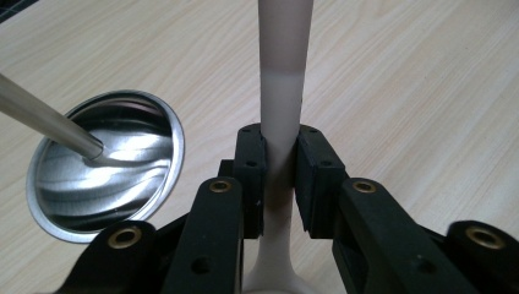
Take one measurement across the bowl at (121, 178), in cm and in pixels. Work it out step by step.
Physical size: about 14.7 cm
Opposite edges: (27, 195), (182, 133)
Apparent size = sqrt((182 - 27)^2 + (195 - 133)^2) = 167 px
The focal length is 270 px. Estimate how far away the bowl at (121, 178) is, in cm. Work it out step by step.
Distance = focal length * physical size / apparent size = 270 * 14.7 / 167 = 23.8 cm
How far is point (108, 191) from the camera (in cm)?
22.8
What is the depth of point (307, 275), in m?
0.190
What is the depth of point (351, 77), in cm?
25.6
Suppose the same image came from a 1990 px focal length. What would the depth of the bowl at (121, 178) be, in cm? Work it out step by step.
Distance = focal length * physical size / apparent size = 1990 * 14.7 / 167 = 175.2 cm
